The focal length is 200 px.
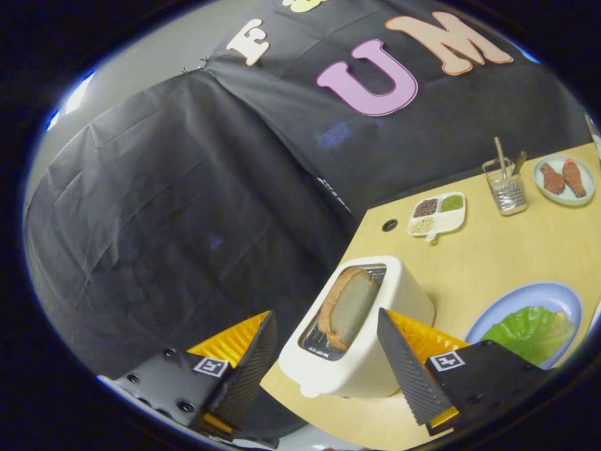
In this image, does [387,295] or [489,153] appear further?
[489,153]

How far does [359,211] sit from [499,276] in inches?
28.65

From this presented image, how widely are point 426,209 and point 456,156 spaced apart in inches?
10.94

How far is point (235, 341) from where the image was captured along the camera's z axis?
0.093 meters

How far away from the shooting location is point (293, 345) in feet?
0.717

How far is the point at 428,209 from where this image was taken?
509mm

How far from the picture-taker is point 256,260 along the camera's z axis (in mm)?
731

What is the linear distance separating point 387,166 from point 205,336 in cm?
97.6

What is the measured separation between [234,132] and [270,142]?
171 millimetres

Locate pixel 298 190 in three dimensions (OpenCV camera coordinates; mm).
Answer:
(-12, -169, 863)

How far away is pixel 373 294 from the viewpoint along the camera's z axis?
0.683 feet

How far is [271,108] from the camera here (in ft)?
2.485

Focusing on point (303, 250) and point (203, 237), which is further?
point (303, 250)

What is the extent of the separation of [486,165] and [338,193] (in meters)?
0.647

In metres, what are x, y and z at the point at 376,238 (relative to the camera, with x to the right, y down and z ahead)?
(0.242, 0.049, 0.622)

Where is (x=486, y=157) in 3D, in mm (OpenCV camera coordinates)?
(617, -284, 442)

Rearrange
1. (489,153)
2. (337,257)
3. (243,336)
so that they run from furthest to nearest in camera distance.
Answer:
(337,257), (489,153), (243,336)

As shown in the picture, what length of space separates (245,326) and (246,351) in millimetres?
30

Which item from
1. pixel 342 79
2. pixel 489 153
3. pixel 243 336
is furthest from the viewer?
pixel 342 79

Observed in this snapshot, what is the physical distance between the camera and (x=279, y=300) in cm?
73.4

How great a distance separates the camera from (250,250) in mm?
729

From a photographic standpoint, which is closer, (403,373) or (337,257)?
(403,373)

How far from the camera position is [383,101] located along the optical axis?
536 mm
